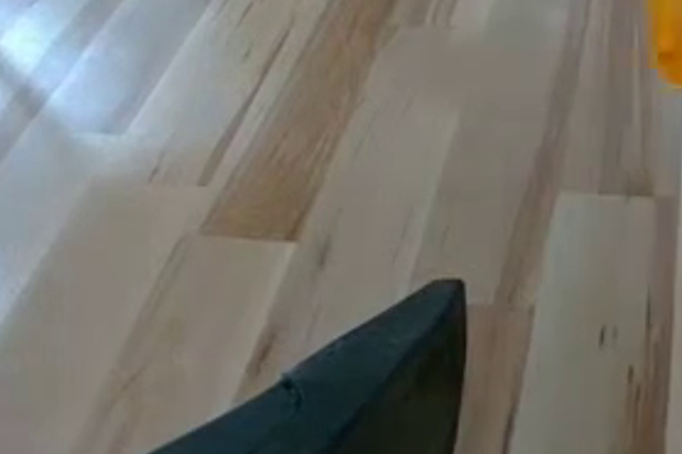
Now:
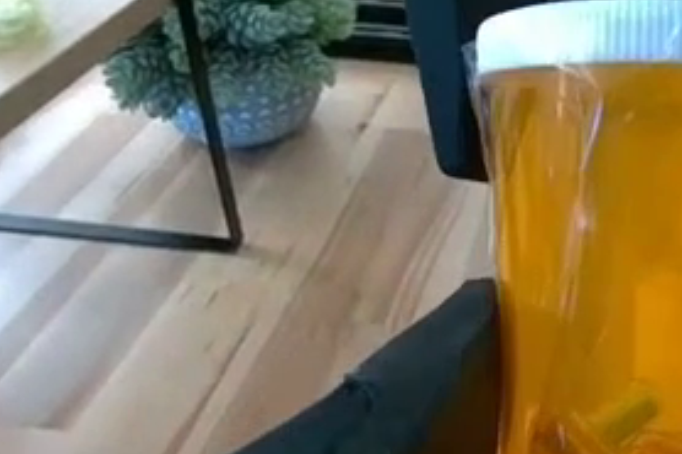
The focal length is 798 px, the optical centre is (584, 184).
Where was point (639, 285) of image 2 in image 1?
moved
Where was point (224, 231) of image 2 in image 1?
out of view
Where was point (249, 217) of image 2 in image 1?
out of view
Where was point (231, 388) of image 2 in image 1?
[273, 90]
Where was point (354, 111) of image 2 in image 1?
out of view
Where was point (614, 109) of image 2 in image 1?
moved
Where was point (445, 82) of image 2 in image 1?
moved
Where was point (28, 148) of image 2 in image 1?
out of view
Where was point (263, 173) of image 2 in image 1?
out of view
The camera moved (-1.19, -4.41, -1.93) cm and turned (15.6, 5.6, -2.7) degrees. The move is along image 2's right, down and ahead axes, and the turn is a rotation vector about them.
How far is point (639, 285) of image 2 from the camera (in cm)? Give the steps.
Match in image 1: it moved, so can't triangulate
Estimated depth ~ 8.9 cm
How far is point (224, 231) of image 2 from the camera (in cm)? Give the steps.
Match in image 1: out of view, so can't triangulate
Estimated depth ~ 42.3 cm
